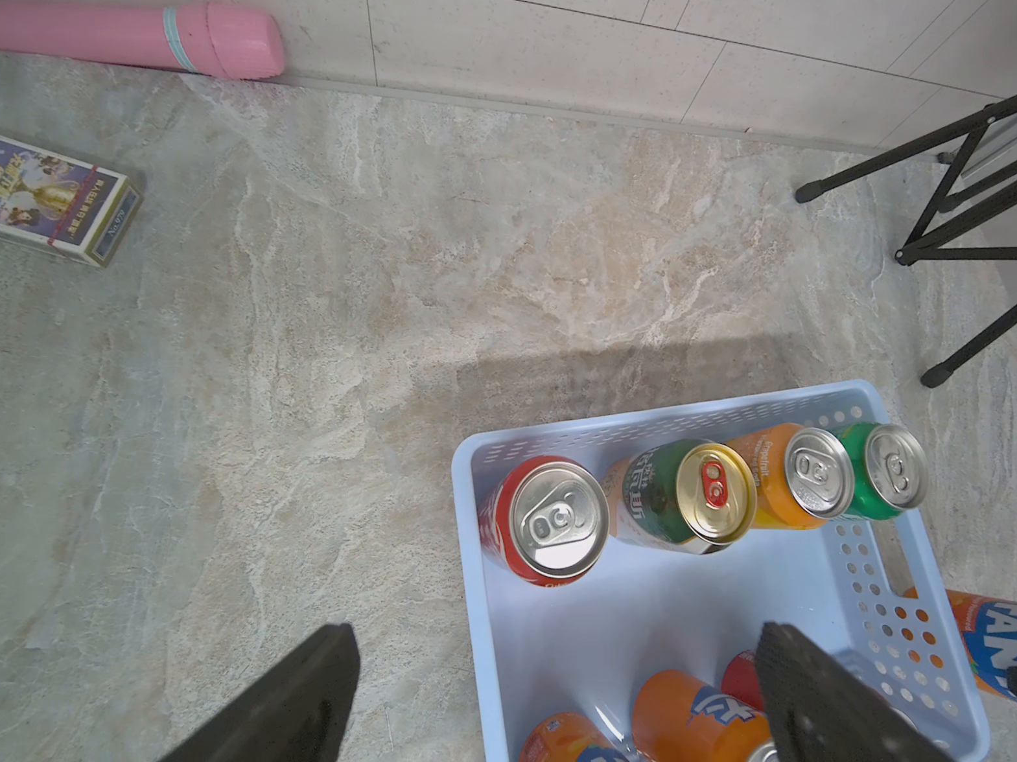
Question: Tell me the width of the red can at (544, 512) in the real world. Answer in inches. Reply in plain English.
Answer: 2.3 inches

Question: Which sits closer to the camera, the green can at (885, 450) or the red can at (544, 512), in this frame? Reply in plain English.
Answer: The red can is the nearer one.

